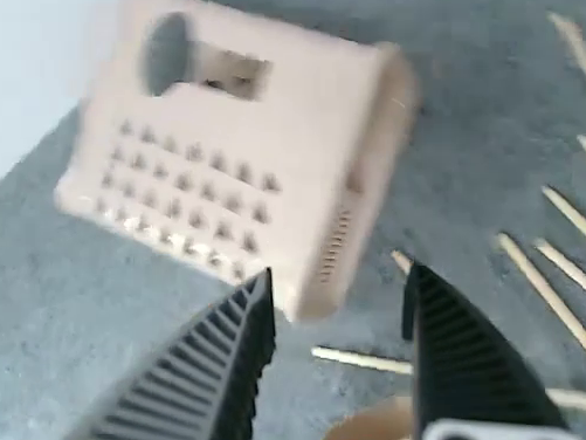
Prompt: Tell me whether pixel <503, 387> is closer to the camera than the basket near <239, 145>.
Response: yep

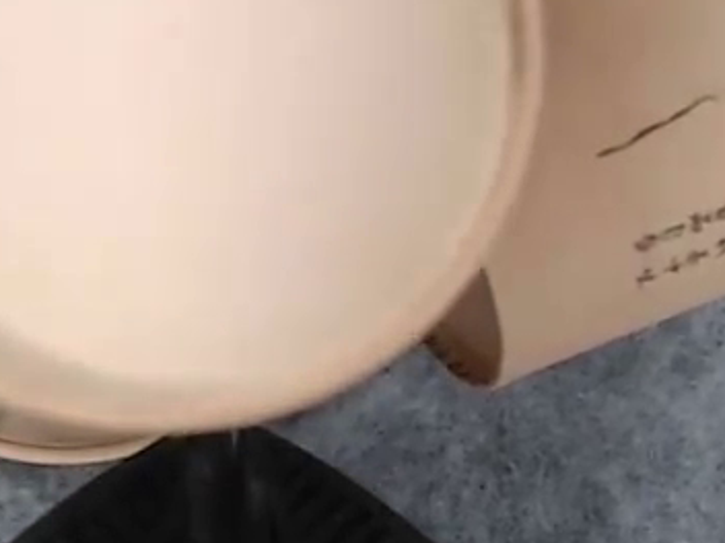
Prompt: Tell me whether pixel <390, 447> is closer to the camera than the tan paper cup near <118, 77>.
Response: nope

